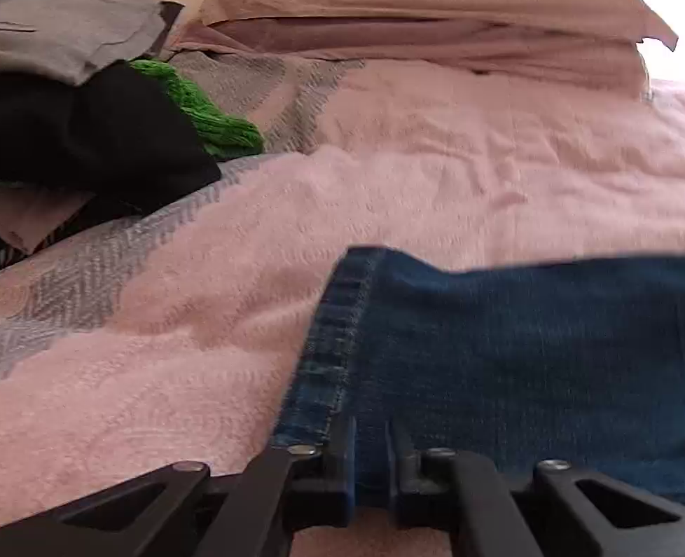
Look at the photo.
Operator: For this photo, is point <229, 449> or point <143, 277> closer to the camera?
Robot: Point <229, 449>
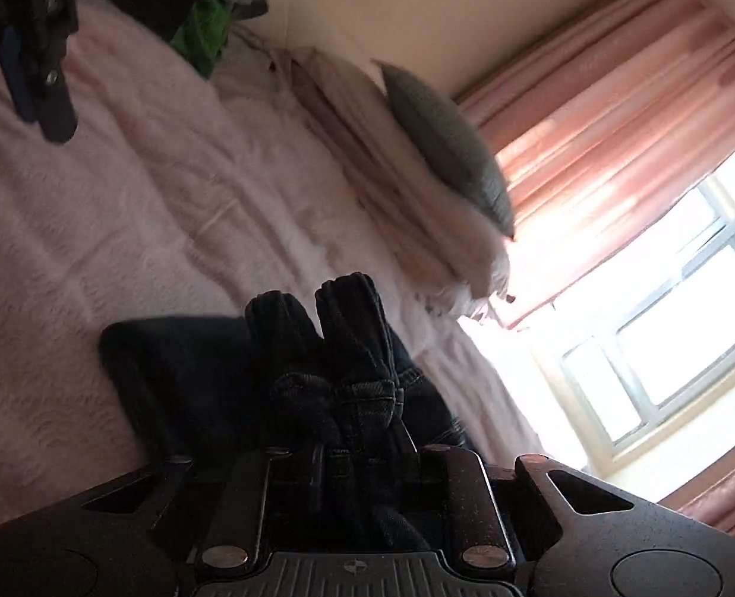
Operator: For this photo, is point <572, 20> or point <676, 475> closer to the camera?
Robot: Point <572, 20>
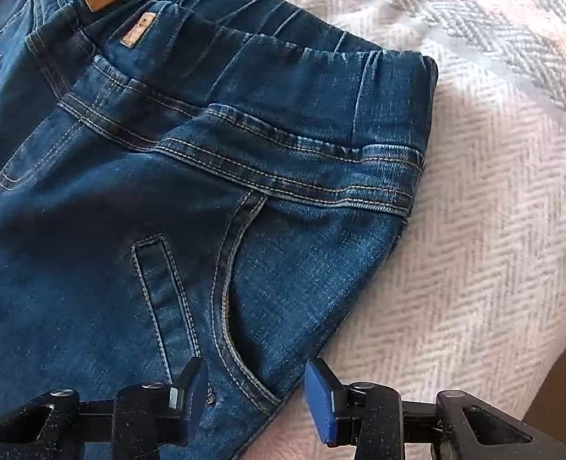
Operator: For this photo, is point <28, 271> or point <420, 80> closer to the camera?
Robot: Point <420, 80>
